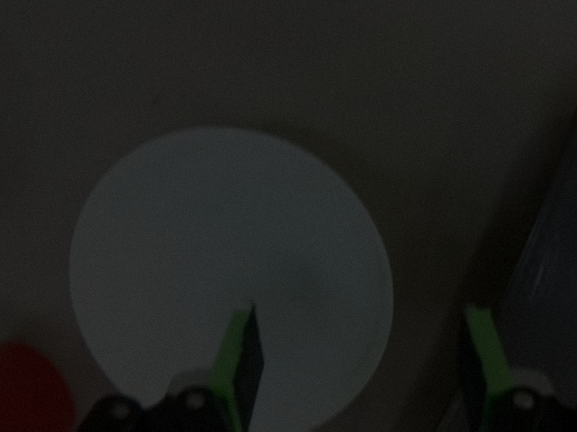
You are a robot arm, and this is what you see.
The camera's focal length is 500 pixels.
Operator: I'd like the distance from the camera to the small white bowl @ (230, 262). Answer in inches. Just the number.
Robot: 8.3
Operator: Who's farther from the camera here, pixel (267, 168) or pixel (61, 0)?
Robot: pixel (61, 0)
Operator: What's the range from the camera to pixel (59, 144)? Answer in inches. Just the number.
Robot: 8.4
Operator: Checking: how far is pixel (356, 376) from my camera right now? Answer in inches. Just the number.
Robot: 6.4
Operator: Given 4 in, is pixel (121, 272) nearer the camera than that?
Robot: no
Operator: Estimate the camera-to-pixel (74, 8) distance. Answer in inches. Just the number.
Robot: 7.9
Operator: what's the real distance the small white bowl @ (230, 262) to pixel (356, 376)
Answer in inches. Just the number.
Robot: 2.9
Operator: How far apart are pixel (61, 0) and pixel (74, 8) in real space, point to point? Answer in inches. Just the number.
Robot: 0.4
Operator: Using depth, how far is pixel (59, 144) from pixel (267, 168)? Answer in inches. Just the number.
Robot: 4.3
